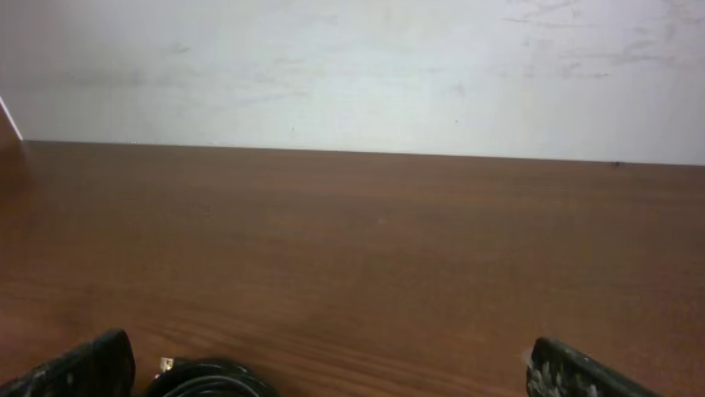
Operator: What's farther from the viewpoint: point (323, 212) or point (25, 191)? Reply in plain English.
Robot: Between point (323, 212) and point (25, 191), the one lying at greater depth is point (25, 191).
Operator: What's the distance to point (508, 48) from the camera position? A rough figure will do. Reply in plain English.
Robot: Looking through the camera, point (508, 48) is about 532 mm away.
Operator: Is point (267, 328) nearer to the camera than point (486, 152), or the other way round? Reply in plain English.
Robot: Weighing point (486, 152) against point (267, 328) for camera distance, the nearer is point (267, 328).
Operator: If you measured straight from point (25, 191) to point (234, 18) with a ruler, what would you get? A rough figure will do. Reply in plain English.
Robot: A straight line from point (25, 191) to point (234, 18) would be 442 mm long.
Operator: What depth does the camera see point (251, 324) at? A rough figure will do. Reply in plain English.
Robot: Point (251, 324) sits 342 mm from the camera.
Operator: What distance is point (234, 18) from the camera at? A rough figure will do. Reply in plain English.
Robot: Point (234, 18) sits 621 mm from the camera.
